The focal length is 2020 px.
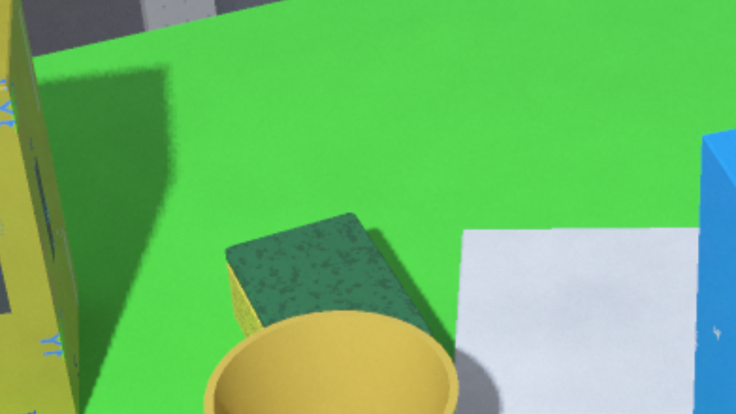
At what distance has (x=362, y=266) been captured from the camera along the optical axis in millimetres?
802

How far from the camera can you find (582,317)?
0.784m

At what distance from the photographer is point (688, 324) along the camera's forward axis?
0.776 metres

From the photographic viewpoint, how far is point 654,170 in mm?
902

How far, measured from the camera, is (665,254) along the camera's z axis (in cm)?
81.2

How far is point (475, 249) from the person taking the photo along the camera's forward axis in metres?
0.824

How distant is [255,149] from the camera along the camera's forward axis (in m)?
0.938

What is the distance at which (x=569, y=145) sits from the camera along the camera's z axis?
92.2 cm

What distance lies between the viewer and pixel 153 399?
801 mm
